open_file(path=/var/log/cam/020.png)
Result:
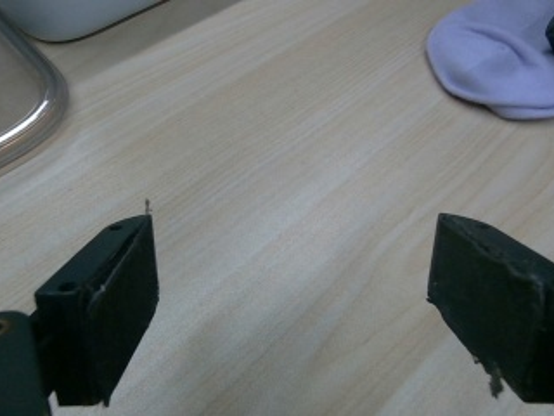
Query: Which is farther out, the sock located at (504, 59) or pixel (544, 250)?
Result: the sock located at (504, 59)
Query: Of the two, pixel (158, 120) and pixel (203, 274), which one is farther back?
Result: pixel (158, 120)
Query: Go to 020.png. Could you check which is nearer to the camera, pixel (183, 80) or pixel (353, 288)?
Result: pixel (353, 288)
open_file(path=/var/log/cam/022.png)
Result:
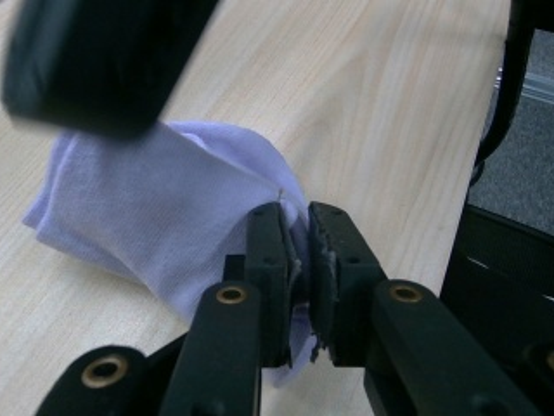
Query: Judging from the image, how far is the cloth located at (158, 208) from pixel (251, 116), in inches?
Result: 3.2 inches
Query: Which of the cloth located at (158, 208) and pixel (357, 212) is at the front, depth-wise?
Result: the cloth located at (158, 208)
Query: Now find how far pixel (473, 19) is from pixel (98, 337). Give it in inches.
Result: 9.1 inches
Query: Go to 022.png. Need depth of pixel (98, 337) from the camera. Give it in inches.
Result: 4.6 inches
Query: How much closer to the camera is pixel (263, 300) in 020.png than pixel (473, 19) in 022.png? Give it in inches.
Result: 2.6 inches
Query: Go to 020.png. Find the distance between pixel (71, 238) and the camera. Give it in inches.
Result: 5.7 inches
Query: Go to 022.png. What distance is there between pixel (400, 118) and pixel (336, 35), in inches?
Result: 2.3 inches
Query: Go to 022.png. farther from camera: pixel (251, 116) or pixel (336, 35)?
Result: pixel (336, 35)
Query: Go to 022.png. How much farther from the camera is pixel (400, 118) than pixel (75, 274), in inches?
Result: 1.6 inches
